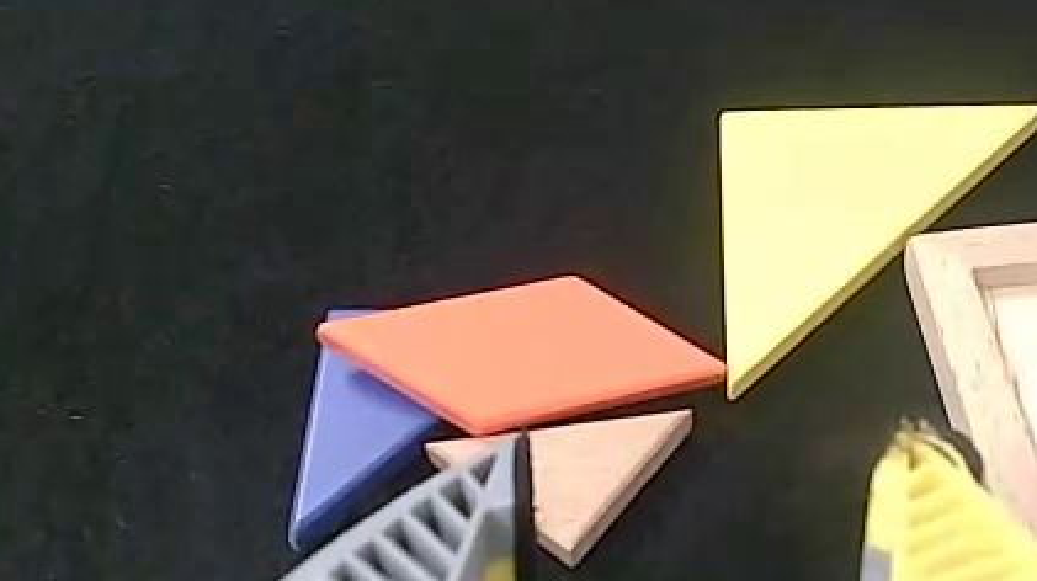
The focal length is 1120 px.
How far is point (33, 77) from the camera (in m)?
0.28
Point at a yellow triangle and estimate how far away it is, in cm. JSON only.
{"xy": [846, 203], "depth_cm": 22.7}
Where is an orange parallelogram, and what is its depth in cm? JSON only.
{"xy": [520, 353], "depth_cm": 20.3}
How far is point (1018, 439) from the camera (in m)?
0.20
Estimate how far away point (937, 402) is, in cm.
20.5
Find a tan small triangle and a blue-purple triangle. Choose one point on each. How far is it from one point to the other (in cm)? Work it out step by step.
Tan small triangle: pixel (597, 466), depth ≈ 19.6 cm
Blue-purple triangle: pixel (353, 446), depth ≈ 20.1 cm
Difference in the image plane ≈ 4.4 cm
Depth difference = 20.1 - 19.6 = 0.5 cm
Straight-line distance = √(difference in the image plane² + depth difference²) = √(4.4² + 0.5²) = 4.4 cm
